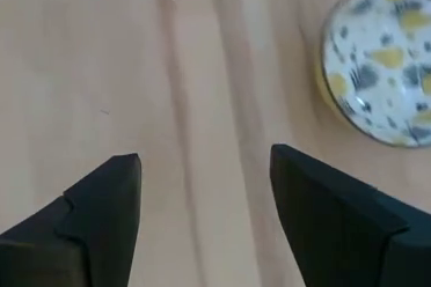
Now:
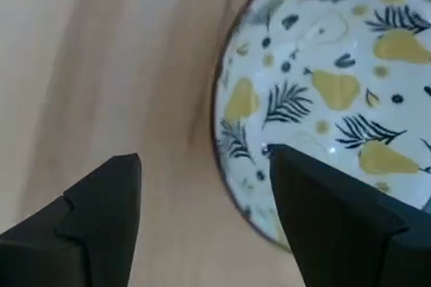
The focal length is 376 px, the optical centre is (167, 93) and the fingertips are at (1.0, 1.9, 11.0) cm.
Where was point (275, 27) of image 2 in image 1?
[337, 39]
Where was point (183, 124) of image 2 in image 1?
[310, 112]
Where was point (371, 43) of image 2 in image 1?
[396, 24]
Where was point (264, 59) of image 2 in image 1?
[339, 58]
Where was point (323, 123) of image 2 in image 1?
[391, 78]
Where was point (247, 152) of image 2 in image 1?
[354, 111]
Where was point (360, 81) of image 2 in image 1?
[401, 46]
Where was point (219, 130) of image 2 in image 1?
[339, 103]
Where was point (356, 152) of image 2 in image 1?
[419, 85]
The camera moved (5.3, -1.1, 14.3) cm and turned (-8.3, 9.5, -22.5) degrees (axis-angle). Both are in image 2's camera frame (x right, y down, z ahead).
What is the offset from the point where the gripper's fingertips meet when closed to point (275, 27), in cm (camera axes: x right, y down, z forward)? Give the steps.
In image 1: (337, 39)
Lens distortion: small
Without the rotation = (337, 39) rotated by (8.3, -9.5, 22.5) degrees = (288, 44)
Parallax in y = 44 - 27 = 17 px
Pixels from centre = 44 - 93 = -49 px
Depth = (focal length * move down - pixels from centre * move ahead) / parallax = (376 * (-1.1) - (-49) * 14.3) / 17 = (-413.6 - (-700.7)) / 17 = 287.1 / 17 = 16.9 cm
Right of the camera = (x - centre x) * depth / focal length = (275 - 167) * 16.9 / 376 = 4.9 cm
Down from the camera = (y - centre y) * depth / focal length = (27 - 93) * 16.9 / 376 = -3.0 cm
Offset = (right, down, depth) - fingertips = (4.9, -3.0, 16.9) - (1.0, 1.9, 11.0) = (3.9, -4.9, 5.9) cm
Would the fingertips close on that exact spot? no
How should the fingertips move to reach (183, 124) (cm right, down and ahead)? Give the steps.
In image 1: (310, 112)
Lens distortion: small
Without the rotation = (310, 112) rotated by (8.3, -9.5, 22.5) degrees = (236, 98)
Parallax in x = 236 - 183 = 53 px
Pixels from centre = 236 - 167 = 69 px
Depth = (focal length * move right - pixels from centre * move ahead) / parallax = (376 * 5.3 - 69 * 14.3) / 53 = (1992.8 - 986.7) / 53 = 1006.1 / 53 = 19.0 cm
Right of the camera = (x - centre x) * depth / focal length = (183 - 167) * 19.0 / 376 = 0.8 cm
Down from the camera = (y - centre y) * depth / focal length = (124 - 93) * 19.0 / 376 = 1.6 cm
Offset = (right, down, depth) - fingertips = (0.8, 1.6, 19.0) - (1.0, 1.9, 11.0) = (-0.2, -0.3, 8.0) cm
Would the fingertips close on that exact spot? no
